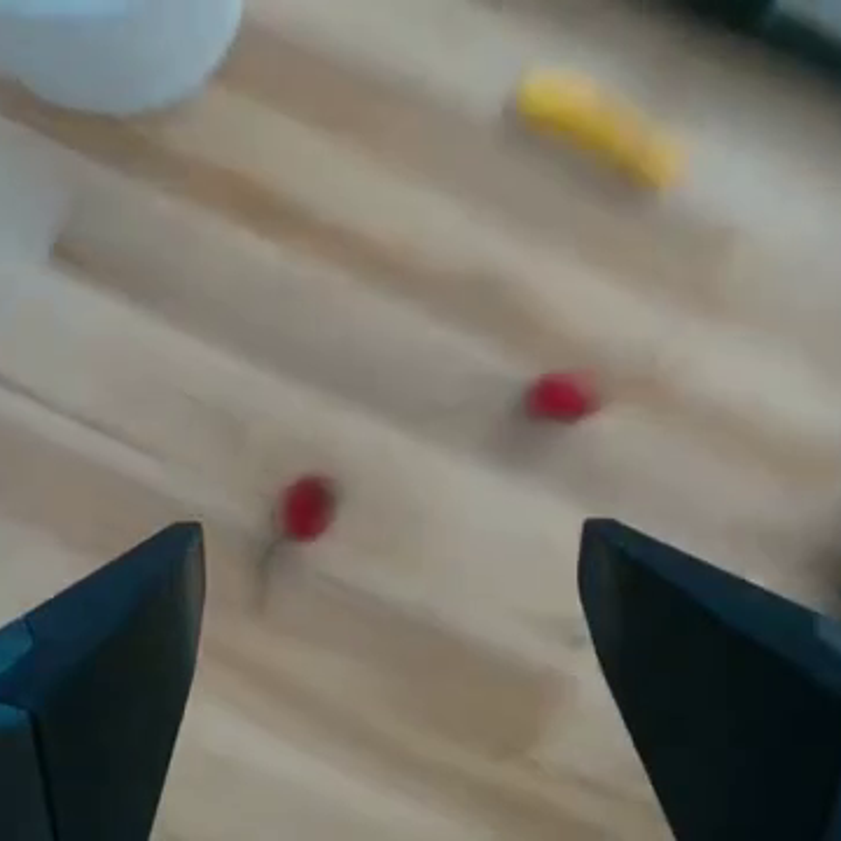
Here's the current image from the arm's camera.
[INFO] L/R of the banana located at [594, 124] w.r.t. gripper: right
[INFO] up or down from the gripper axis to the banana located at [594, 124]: up
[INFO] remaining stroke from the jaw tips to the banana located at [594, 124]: 22.3 centimetres
